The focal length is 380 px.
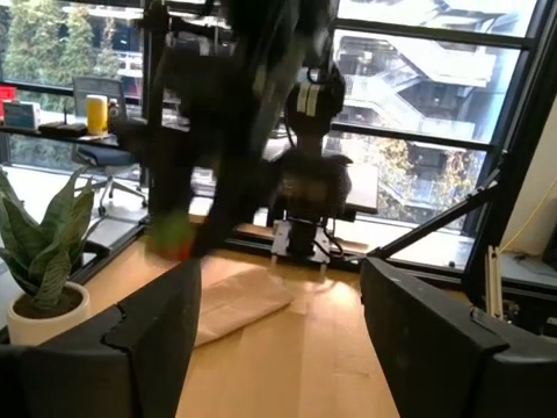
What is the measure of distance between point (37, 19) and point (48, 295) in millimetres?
3589

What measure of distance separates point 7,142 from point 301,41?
3.946m

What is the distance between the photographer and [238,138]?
9.42 inches

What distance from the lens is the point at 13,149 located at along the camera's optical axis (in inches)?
129.11

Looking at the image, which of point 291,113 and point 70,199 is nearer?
point 70,199

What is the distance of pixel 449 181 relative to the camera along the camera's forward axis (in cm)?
319.9

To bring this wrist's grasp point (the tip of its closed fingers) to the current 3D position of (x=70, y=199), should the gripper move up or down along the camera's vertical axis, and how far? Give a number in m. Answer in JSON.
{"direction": "up", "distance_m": 0.032}

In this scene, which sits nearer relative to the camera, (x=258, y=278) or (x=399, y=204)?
(x=258, y=278)

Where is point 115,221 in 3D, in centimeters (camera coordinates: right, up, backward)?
(-122.5, -9.1, -273.0)

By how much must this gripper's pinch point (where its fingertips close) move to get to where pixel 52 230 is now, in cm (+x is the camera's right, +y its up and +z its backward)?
(-27.4, -0.6, -32.1)

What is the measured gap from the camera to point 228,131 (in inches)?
9.29

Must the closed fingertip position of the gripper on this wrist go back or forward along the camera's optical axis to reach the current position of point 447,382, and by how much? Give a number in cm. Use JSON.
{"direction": "back", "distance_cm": 4.0}

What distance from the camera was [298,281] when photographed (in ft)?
2.522

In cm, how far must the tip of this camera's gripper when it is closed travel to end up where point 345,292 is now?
67.5

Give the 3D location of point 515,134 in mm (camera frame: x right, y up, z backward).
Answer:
(436, 138, -725)

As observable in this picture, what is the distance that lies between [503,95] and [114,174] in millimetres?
3180

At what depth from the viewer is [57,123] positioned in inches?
81.08

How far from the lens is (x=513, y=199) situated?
2.478 feet

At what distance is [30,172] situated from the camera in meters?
3.345

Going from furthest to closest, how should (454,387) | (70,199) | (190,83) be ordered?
1. (70,199)
2. (190,83)
3. (454,387)

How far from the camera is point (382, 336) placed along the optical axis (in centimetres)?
9.4

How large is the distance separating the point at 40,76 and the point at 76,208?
3.528 m

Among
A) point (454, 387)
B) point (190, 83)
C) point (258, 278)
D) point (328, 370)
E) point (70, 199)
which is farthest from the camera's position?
point (258, 278)

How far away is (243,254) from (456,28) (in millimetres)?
2856

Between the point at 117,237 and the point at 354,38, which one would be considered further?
the point at 354,38

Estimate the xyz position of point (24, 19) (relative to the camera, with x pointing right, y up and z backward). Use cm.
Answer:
(-217.2, 162.9, -304.6)

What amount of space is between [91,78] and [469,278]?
316.8 cm
